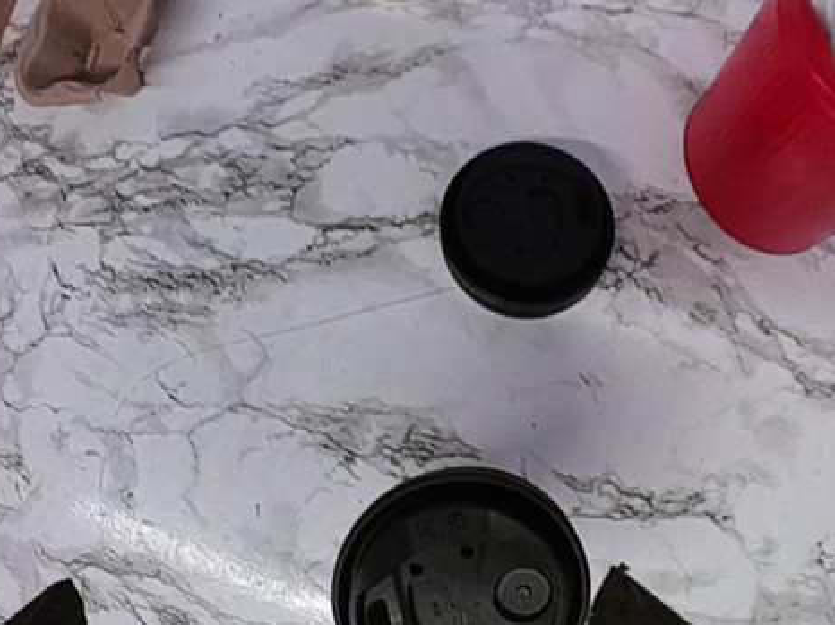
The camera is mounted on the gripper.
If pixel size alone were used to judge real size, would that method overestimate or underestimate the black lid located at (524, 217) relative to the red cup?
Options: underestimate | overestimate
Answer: underestimate
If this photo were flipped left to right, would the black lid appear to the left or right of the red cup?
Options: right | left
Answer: right
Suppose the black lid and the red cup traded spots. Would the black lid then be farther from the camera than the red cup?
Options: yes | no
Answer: no
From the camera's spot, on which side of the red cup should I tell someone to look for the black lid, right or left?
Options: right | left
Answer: left
